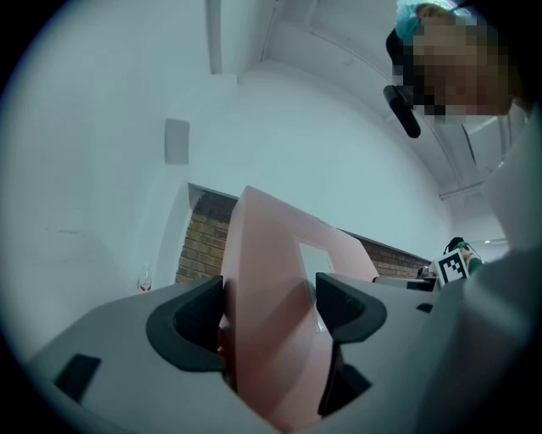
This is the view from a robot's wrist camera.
Of the point at [360, 181] and the point at [275, 185], the more remote from the camera is the point at [360, 181].
The camera sees the point at [182, 218] at a depth of 660 mm.
Between the point at [182, 218] and the point at [170, 177], the distance is 239 mm.
The point at [170, 177] lies at roughly 549 mm from the camera.
The point at [330, 223] sits 740 mm from the camera.
